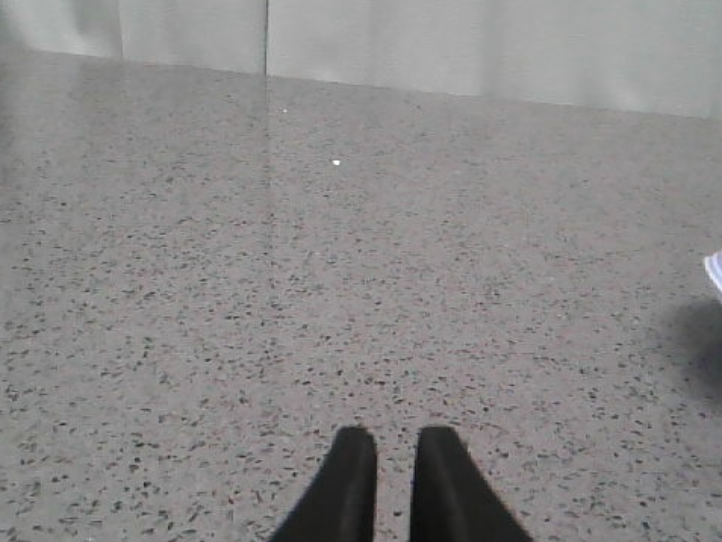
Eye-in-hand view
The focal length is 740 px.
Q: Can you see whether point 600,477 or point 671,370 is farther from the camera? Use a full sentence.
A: Between point 671,370 and point 600,477, the one that lies farther from the camera is point 671,370.
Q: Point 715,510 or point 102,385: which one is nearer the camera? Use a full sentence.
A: Point 715,510 and point 102,385 differ in depth, and the closer of them is point 715,510.
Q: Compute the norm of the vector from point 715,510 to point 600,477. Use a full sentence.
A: The distance of point 715,510 from point 600,477 is about 3.2 cm.
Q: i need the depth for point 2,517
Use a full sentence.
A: The distance from the camera to point 2,517 is 19.7 cm.
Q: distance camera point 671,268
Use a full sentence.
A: Point 671,268 has a depth from the camera of 34.7 cm.
